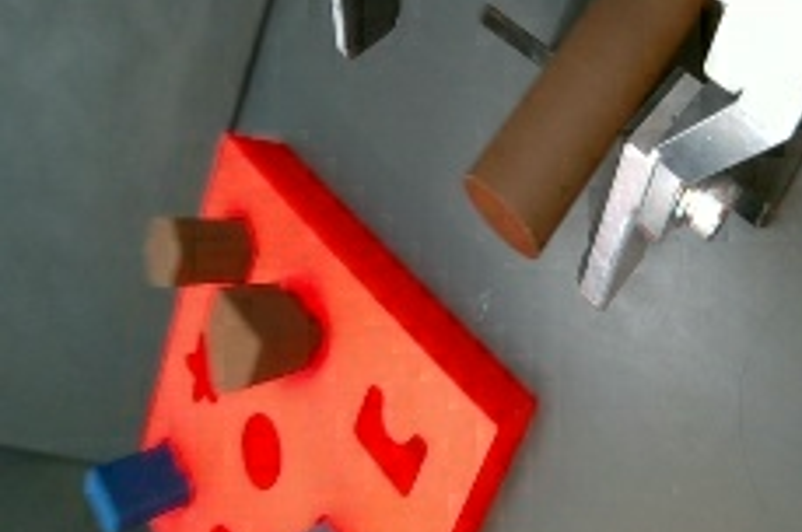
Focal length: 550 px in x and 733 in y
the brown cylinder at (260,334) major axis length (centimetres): 5.8
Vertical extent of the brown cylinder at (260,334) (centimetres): 10.0
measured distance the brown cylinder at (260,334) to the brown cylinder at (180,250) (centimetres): 6.9
